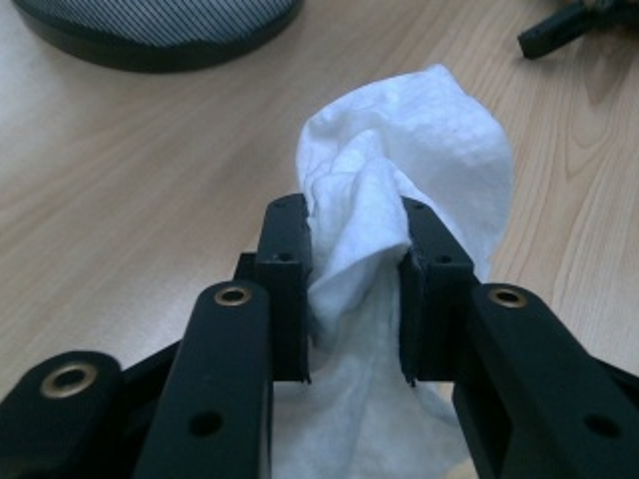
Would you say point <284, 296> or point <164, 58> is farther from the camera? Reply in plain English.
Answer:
Point <164, 58> is farther.
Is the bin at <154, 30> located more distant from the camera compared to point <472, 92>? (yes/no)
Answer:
no
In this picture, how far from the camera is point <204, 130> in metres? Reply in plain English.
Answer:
0.233 m or so.
